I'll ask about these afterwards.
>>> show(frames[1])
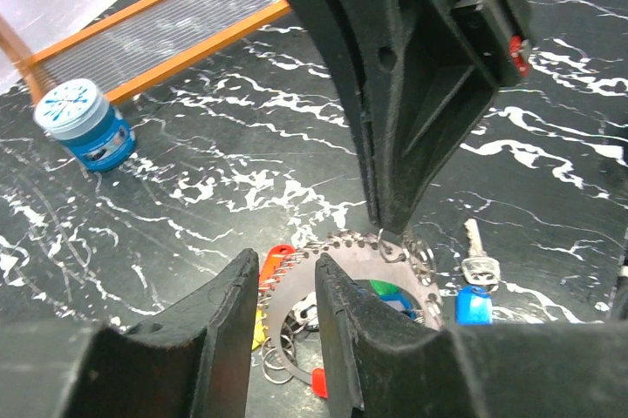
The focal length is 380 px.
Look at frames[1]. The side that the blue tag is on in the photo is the right.
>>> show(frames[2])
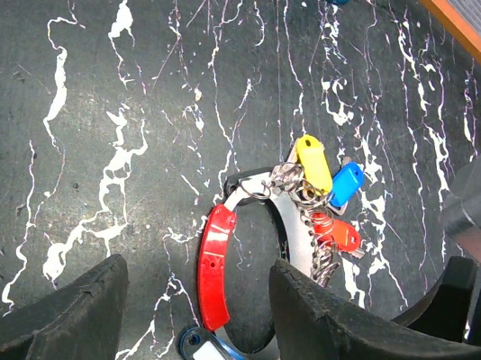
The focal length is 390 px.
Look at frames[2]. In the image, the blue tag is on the right.
